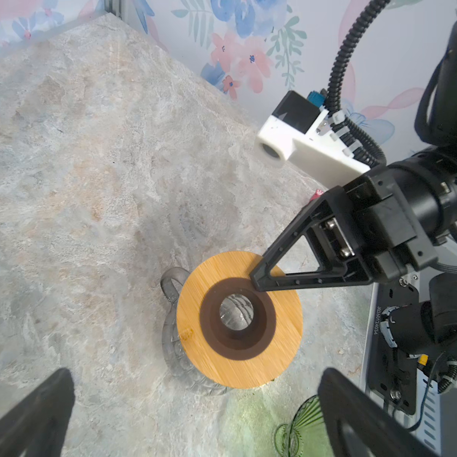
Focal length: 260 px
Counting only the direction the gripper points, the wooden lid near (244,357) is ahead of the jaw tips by 8.3 cm.
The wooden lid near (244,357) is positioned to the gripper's right.
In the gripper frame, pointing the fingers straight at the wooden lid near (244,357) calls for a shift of 3.9 cm right and 9.1 cm down.
